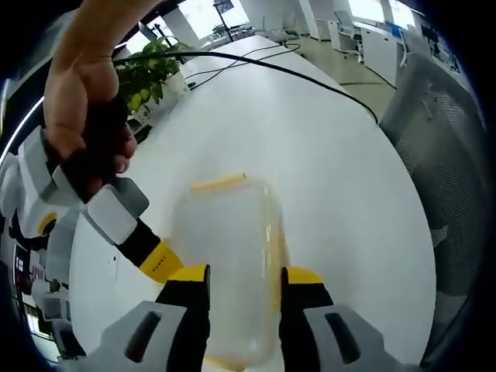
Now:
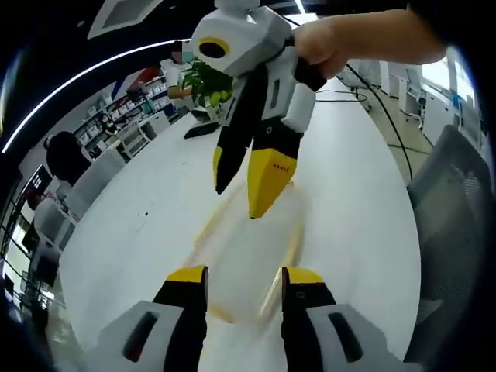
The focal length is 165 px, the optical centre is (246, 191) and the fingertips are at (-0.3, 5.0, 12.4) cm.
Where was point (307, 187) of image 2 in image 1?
[261, 171]
